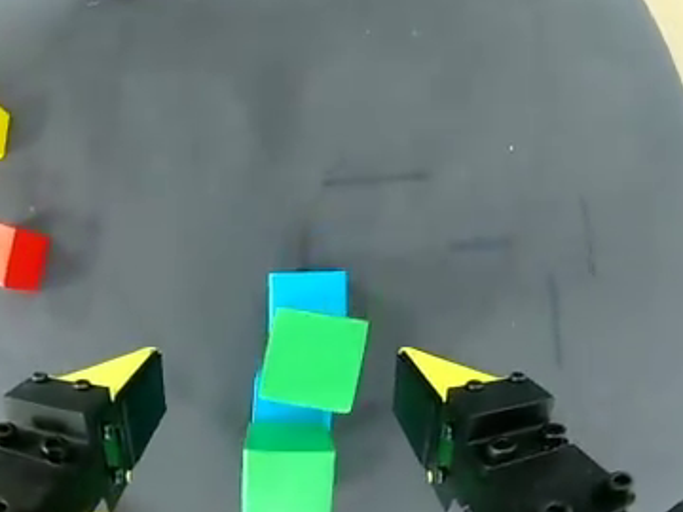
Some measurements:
Prompt: Suppose the red cube at pixel column 8, row 255 gets bumped rightward in the photo. Does that move it toward the centre?
Response: yes

Prompt: If the green cube at pixel column 315, row 349 and the red cube at pixel column 8, row 255 got mixed up and traded places, where would the red cube at pixel column 8, row 255 sit relative to the green cube at pixel column 315, row 349 afterward, right or left?
Response: right

